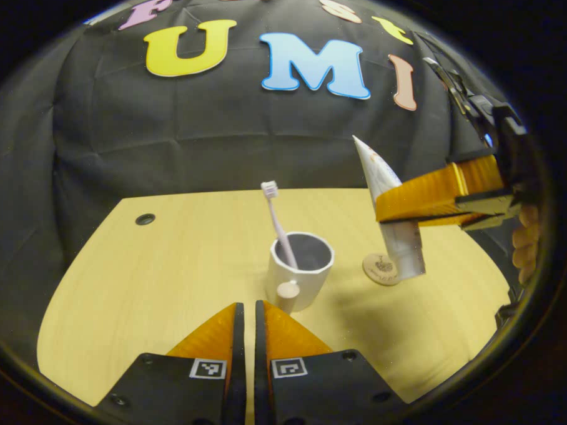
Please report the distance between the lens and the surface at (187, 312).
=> 23.0 cm
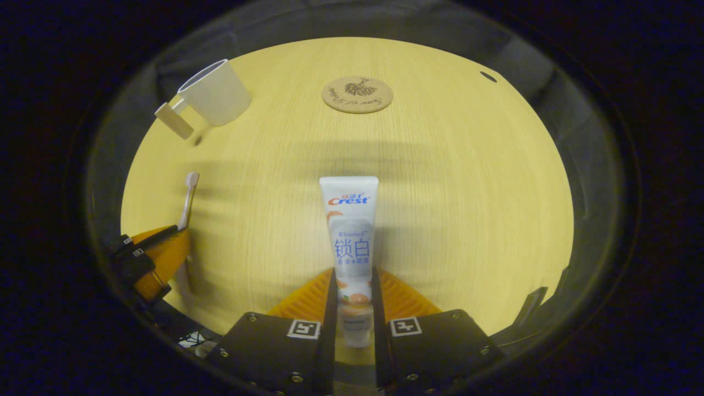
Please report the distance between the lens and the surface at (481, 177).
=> 16.0 cm
